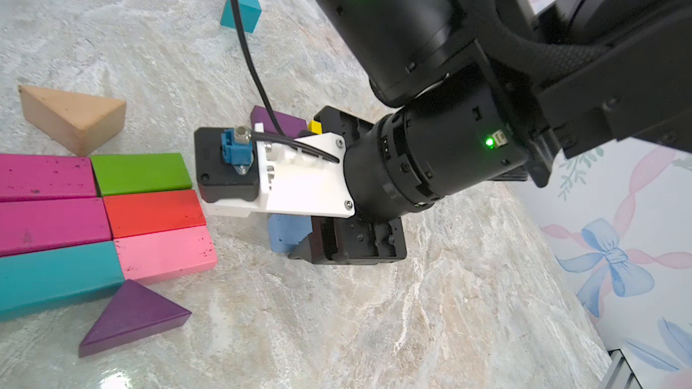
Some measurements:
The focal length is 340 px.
Question: I need the actual distance from the purple triangle at (132,318) to the tan triangle at (76,115), not the on-screen one. I need it in millimeters. Digits only.
Answer: 133

Question: Quick check: width of the tan triangle at (76,115) in millimeters? Digits only.
Answer: 35

Question: What's the z-distance of the tan triangle at (76,115) from the camera in millimeters? Digits only.
Answer: 221

